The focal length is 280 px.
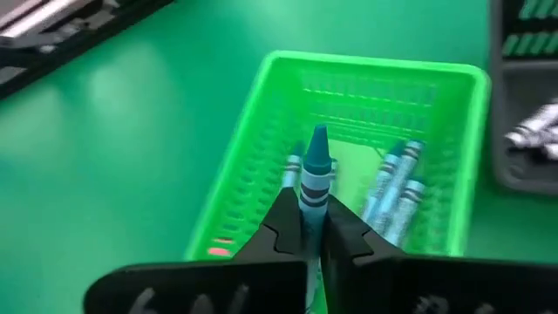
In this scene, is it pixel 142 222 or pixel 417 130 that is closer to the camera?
pixel 417 130

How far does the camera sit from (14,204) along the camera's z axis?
300 mm

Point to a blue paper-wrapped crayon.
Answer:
(316, 174)

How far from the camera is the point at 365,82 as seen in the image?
0.16 meters

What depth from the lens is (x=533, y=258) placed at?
0.488 ft

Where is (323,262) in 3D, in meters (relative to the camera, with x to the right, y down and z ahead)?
(0.012, 0.032, 0.085)

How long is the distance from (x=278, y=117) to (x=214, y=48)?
0.14 meters

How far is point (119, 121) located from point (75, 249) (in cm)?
12.8

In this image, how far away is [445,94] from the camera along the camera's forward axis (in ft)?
0.47

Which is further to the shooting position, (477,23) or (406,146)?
(477,23)

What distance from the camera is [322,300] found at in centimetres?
16.5

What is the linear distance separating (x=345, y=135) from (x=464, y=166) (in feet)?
0.29

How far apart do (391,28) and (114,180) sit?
0.29 m

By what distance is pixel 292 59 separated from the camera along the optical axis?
162 mm

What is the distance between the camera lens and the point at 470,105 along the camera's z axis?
0.419 feet

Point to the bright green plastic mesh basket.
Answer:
[375,96]

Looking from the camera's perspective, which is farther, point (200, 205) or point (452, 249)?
point (200, 205)

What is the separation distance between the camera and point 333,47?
0.24 meters

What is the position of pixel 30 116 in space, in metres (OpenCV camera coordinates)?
(-0.296, -0.049, 0.327)
